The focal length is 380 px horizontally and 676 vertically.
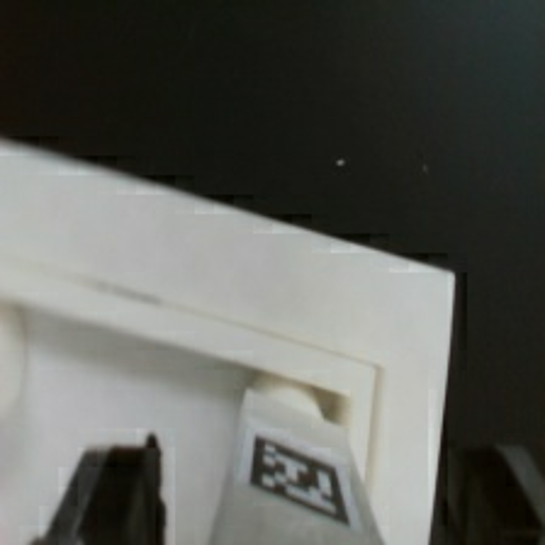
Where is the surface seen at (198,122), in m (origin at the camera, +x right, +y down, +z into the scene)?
(-0.030, -0.031, 0.145)

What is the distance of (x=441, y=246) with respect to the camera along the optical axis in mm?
149

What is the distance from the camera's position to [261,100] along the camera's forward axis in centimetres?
14.6

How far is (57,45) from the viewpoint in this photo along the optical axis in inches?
5.63

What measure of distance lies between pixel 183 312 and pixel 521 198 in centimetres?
12.9

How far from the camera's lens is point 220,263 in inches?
4.65

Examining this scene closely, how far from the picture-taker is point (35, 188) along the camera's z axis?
11.7 cm

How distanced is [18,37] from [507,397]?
20.2 cm

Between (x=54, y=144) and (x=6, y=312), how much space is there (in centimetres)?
3.9

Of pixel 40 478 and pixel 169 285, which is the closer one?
pixel 169 285

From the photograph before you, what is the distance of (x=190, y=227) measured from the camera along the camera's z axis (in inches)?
4.64

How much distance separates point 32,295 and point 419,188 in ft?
0.442

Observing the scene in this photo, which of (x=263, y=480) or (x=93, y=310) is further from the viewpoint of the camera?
(x=93, y=310)

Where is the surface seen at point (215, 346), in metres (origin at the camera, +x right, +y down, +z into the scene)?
(-0.019, 0.014, 0.119)

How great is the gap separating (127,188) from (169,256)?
0.017m

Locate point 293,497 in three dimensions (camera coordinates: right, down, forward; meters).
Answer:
(0.003, 0.027, 0.080)

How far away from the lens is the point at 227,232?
11.8 cm

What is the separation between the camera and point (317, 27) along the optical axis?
0.478 feet

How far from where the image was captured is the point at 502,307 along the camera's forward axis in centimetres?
15.0

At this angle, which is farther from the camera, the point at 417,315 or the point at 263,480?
the point at 417,315

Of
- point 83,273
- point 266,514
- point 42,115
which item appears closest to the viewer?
point 266,514

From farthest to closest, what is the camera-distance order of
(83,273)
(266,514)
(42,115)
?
(42,115)
(83,273)
(266,514)
